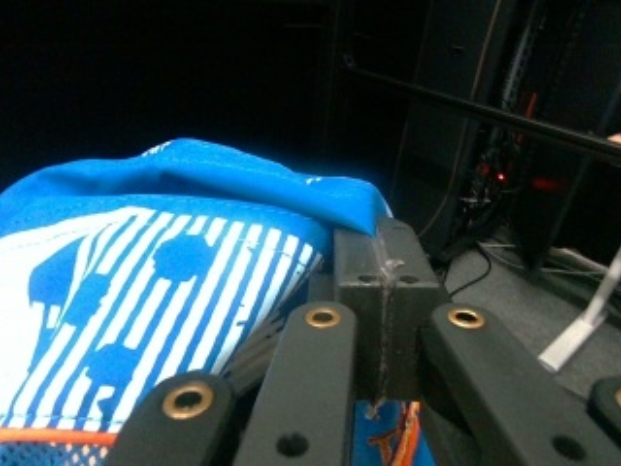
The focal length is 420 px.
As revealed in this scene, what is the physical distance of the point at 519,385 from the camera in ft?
0.182

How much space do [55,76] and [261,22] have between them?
0.546m

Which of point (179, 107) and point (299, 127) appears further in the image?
point (299, 127)

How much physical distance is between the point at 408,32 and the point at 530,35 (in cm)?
65.5

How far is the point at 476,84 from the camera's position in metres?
1.334

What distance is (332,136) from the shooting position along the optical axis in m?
1.471

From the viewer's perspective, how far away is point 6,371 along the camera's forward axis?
0.292 feet

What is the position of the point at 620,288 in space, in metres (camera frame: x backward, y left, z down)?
(-1.723, -1.311, 0.234)

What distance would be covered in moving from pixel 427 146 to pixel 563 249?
946mm

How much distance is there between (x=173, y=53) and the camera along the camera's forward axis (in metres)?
1.094

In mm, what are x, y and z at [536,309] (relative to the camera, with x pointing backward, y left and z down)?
(-1615, -888, 301)

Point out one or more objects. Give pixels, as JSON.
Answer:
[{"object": "blue fabric", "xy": [140, 270]}]

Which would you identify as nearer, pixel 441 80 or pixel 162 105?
pixel 162 105

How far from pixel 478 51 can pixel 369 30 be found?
348 mm

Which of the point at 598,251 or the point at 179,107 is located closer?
the point at 179,107

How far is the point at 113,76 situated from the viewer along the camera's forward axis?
3.411 feet

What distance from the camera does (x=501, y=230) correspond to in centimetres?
210.0

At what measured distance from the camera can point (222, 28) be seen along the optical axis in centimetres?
113.3
